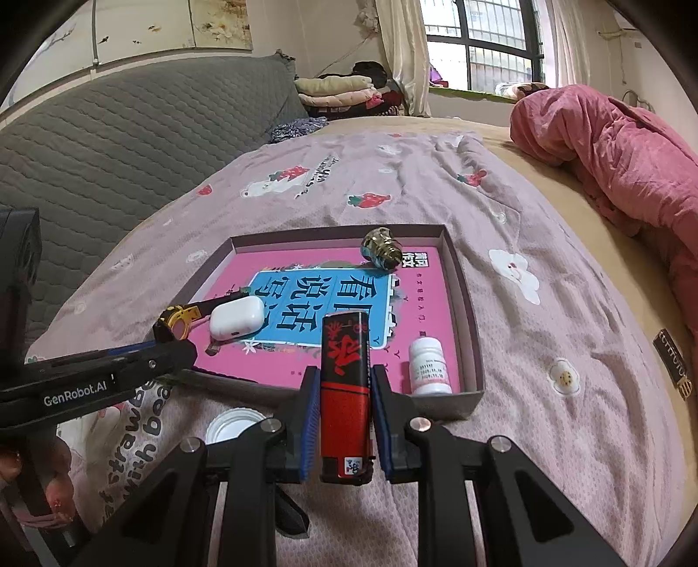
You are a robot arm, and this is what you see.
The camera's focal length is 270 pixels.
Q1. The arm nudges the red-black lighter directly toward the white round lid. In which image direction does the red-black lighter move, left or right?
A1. left

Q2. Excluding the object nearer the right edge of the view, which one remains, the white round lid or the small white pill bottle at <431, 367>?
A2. the white round lid

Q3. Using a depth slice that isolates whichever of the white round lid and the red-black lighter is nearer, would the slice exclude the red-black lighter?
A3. no

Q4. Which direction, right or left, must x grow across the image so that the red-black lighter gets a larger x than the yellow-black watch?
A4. right

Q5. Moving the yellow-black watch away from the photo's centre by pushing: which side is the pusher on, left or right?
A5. right

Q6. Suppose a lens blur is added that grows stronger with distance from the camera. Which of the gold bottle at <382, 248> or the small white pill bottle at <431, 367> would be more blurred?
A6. the gold bottle

